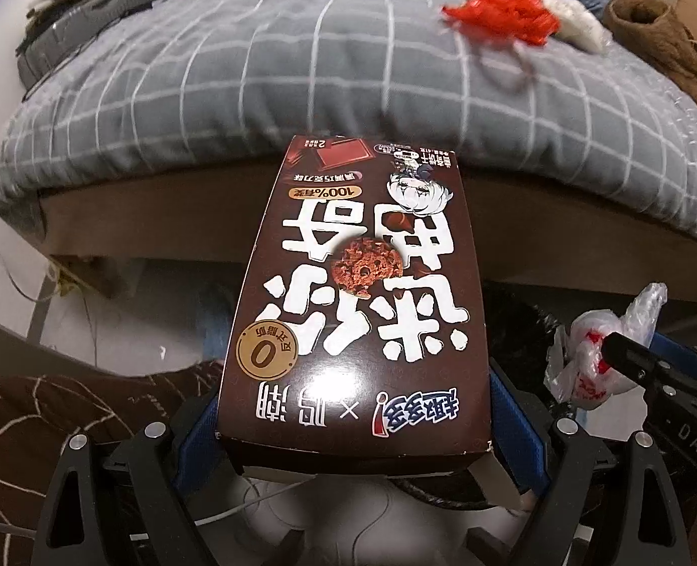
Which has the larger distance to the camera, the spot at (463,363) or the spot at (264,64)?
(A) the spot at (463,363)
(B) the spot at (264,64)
B
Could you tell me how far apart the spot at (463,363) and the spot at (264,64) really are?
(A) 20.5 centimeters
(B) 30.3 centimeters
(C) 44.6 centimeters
A
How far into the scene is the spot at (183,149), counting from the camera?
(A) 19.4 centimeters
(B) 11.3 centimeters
A
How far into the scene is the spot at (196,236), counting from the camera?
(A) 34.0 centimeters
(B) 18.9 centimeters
A
